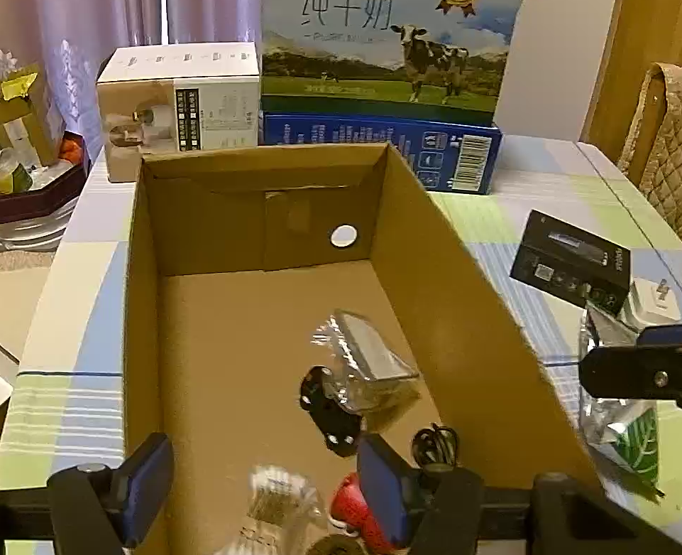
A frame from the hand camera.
- What is the true 3D distance from the surface at (120, 61) to the surface at (133, 350)?
- That's roughly 0.436 meters.
- How far from the camera would you say the surface at (593, 201) is?
- Roughly 0.684 meters from the viewpoint.
- In this picture, how far from the camera is the surface at (636, 291)?
- The depth is 0.503 meters.
- camera distance: the surface at (133, 350) less than the surface at (196, 301)? Return a boolean.
- true
- depth of the surface at (521, 396)
- 0.281 meters, roughly.
